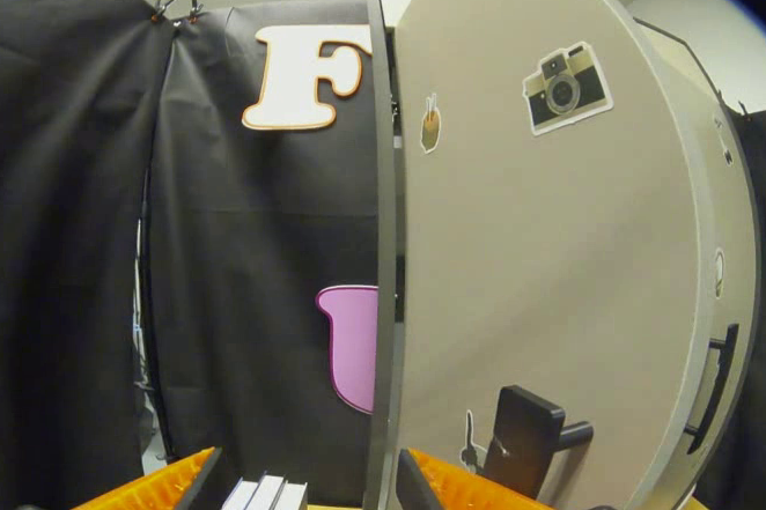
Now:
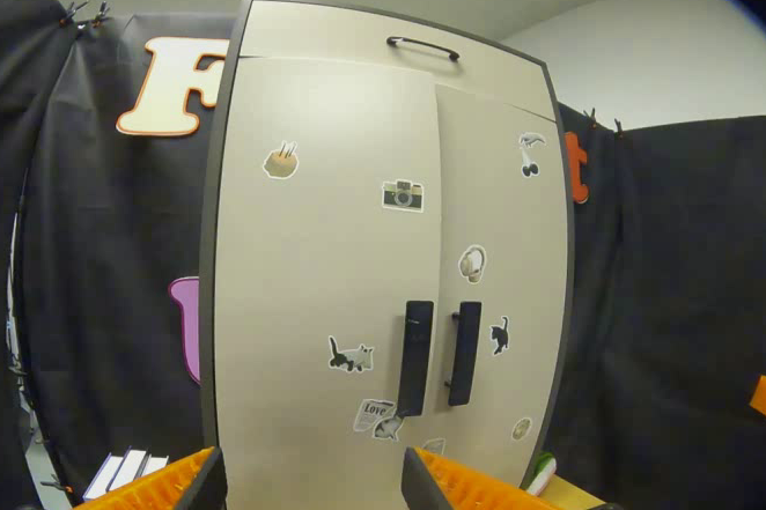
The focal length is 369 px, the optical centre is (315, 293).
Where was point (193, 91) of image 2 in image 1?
[322, 80]
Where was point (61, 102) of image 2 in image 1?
[174, 100]
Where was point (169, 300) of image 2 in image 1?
[316, 310]
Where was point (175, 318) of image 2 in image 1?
[322, 331]
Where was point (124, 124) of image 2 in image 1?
[250, 119]
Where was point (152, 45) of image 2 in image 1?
[263, 35]
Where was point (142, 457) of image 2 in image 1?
[279, 483]
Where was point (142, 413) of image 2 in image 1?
[281, 433]
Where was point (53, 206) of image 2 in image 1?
[180, 211]
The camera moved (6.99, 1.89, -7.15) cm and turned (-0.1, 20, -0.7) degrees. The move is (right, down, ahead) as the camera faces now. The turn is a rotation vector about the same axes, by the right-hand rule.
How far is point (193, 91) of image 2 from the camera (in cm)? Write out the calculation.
Match in image 1: (322, 80)
Lens distortion: too large to triangulate
Depth ~ 64.3 cm
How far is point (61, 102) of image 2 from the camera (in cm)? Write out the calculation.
Match in image 1: (174, 100)
Lens distortion: too large to triangulate
Depth ~ 55.4 cm
